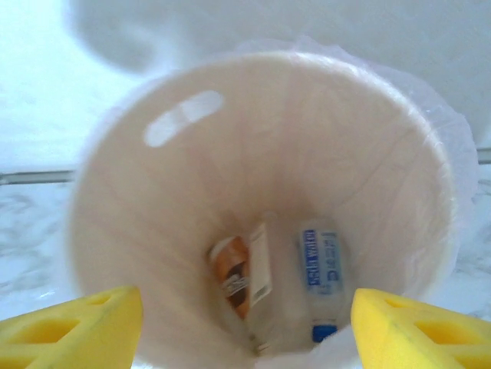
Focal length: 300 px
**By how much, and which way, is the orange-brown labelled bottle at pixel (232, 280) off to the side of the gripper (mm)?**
I'd say 20 mm to the left.

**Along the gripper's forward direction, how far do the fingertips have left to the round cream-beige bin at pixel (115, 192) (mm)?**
I'd say 167 mm.

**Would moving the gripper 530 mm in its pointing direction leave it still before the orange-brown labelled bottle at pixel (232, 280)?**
No.

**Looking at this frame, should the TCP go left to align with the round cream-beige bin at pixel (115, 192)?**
Yes.

